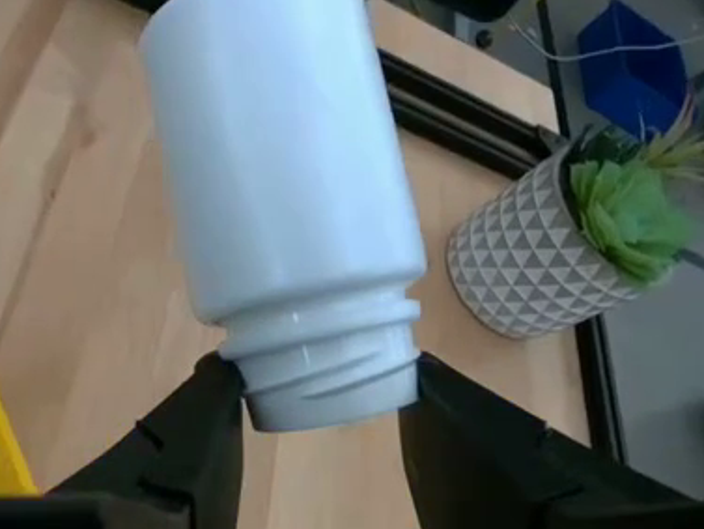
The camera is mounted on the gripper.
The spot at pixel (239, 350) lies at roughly 9.3 centimetres from the camera.
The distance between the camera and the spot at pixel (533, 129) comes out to 71.2 centimetres.
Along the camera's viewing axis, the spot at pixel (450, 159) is 63.5 centimetres out.
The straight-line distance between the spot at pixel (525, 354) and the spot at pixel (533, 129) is 27.7 centimetres.
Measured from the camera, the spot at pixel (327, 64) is 9.4 centimetres away.
